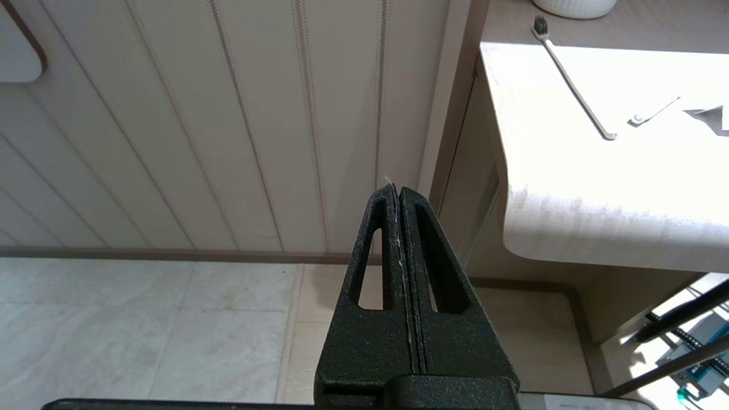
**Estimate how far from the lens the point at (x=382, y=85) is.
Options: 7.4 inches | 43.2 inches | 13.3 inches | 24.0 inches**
24.0 inches

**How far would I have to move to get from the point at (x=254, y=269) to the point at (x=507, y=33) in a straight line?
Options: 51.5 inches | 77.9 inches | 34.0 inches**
34.0 inches

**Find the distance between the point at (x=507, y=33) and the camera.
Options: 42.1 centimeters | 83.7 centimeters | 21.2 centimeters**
42.1 centimeters

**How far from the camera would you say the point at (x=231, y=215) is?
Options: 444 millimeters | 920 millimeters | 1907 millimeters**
920 millimeters

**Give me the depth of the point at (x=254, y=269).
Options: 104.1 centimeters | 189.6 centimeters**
104.1 centimeters

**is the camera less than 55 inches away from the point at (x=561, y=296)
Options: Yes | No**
Yes

